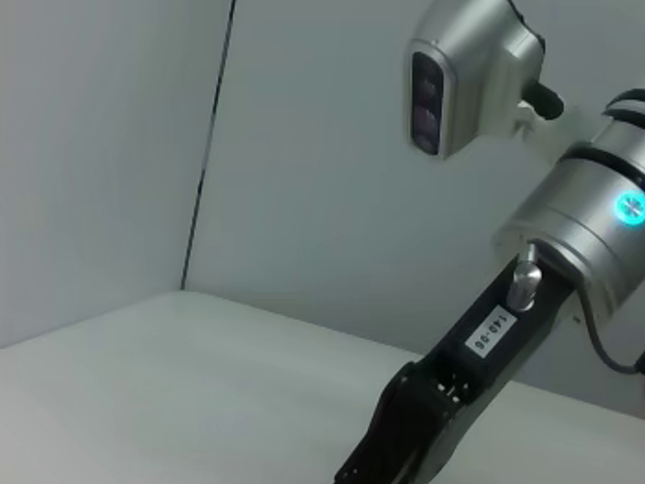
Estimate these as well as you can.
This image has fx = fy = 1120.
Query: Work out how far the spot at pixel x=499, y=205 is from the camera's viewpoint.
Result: 91.6 centimetres
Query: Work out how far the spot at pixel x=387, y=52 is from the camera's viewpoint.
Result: 91.1 centimetres
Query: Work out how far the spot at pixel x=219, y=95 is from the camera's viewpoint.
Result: 95.1 centimetres
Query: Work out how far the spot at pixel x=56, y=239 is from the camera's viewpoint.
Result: 75.2 centimetres
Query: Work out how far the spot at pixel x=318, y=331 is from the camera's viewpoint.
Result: 91.1 centimetres
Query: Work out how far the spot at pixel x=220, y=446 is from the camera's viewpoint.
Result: 63.7 centimetres
